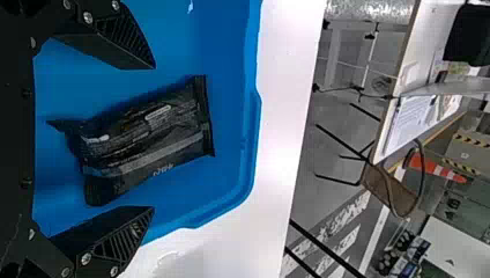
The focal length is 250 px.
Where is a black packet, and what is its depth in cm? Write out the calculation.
Pixel: (150, 136)
Opposite edges: (79, 162), (210, 122)
Size in the image = sqrt((210 - 79)^2 + (162 - 122)^2) = 137 px
Physical size: about 12.3 cm
Distance = focal length * physical size / size in the image = 250 * 12.3 / 137 = 22.4 cm
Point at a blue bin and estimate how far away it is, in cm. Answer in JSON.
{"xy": [201, 38], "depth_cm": 24.0}
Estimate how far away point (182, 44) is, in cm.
23.9
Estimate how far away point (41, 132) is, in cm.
19.3
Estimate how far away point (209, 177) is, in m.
0.280
